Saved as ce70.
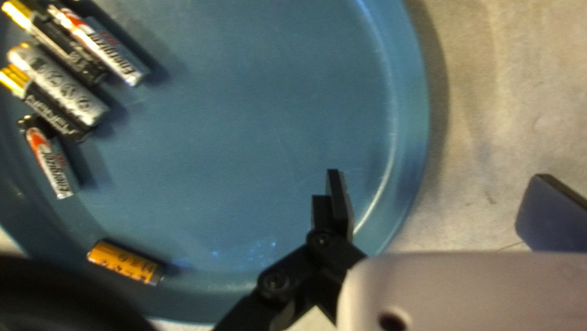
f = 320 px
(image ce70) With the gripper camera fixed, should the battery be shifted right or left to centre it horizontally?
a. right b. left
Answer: a.
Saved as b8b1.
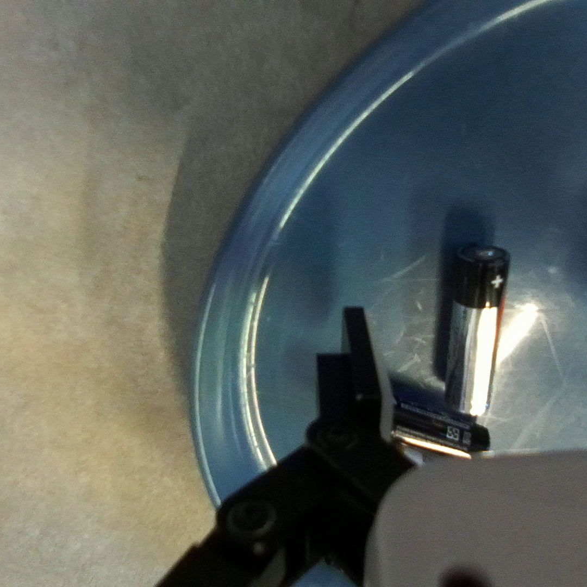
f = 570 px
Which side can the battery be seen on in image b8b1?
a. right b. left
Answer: a.
